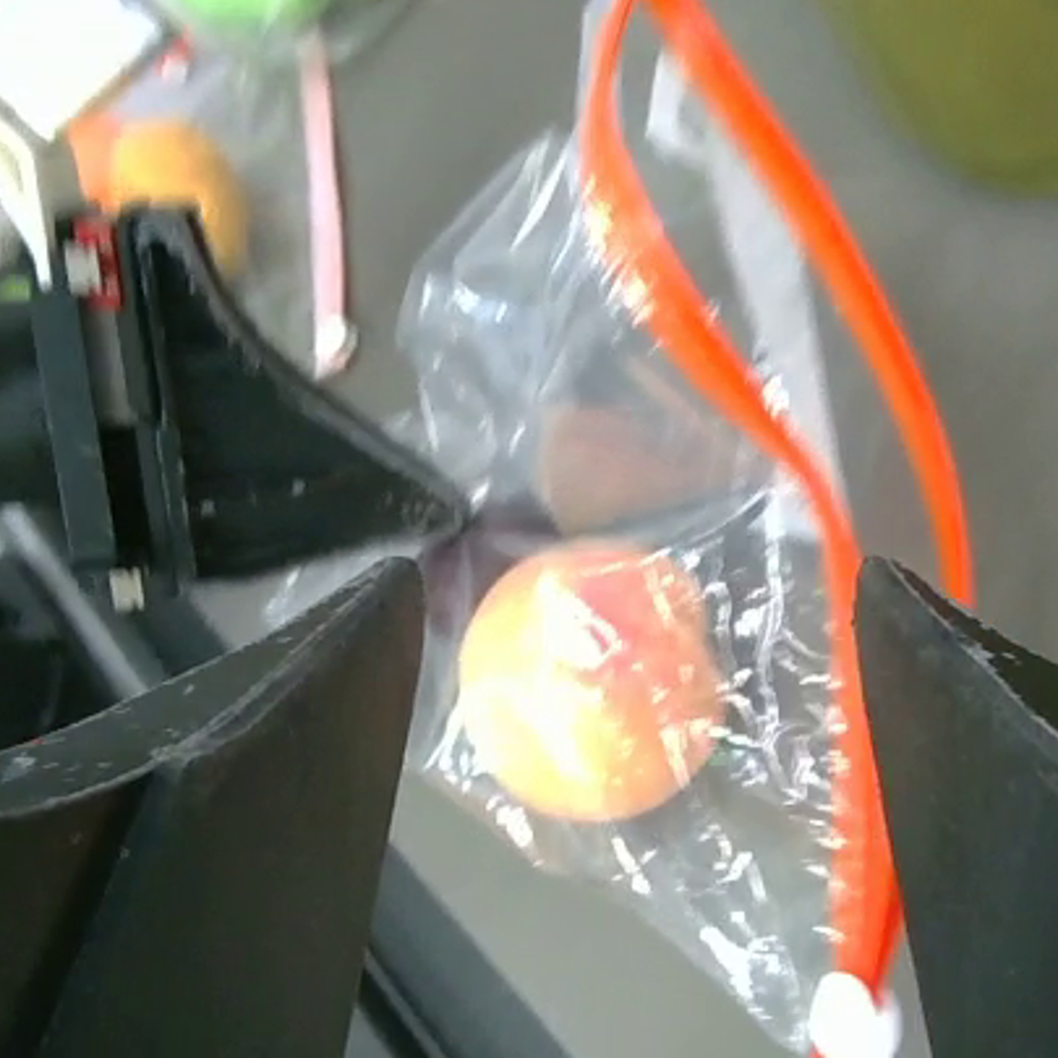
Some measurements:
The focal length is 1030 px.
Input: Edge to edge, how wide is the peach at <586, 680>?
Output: 0.070 meters
